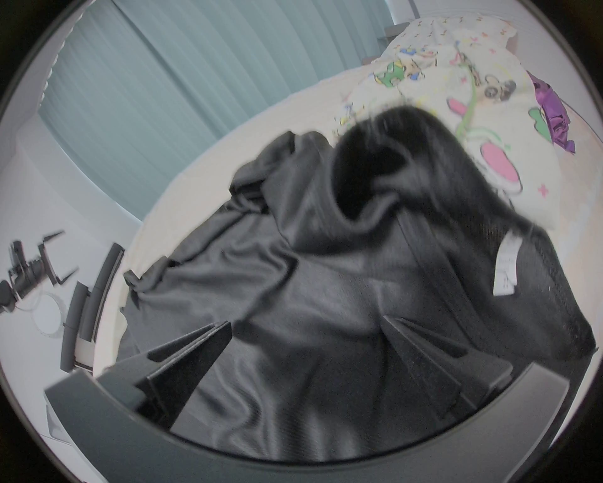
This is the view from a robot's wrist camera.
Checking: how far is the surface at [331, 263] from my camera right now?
Around 10.1cm
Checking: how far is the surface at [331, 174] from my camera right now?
Around 9.5cm
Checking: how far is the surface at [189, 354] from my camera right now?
Around 5.2cm
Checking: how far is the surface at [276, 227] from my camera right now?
Around 14.2cm
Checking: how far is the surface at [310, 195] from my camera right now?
Around 10.3cm
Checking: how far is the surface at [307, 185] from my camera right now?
Around 11.2cm
